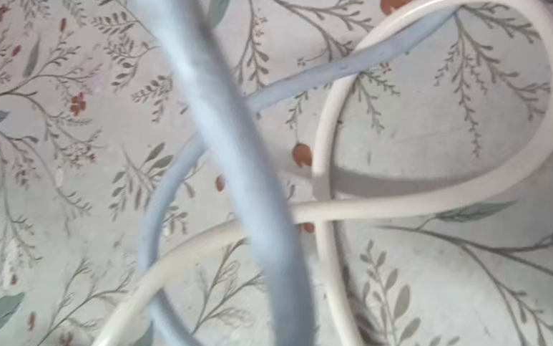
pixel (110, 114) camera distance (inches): 11
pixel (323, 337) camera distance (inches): 8
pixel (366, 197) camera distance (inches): 7
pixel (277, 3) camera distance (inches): 9
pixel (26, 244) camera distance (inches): 12
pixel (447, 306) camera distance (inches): 7
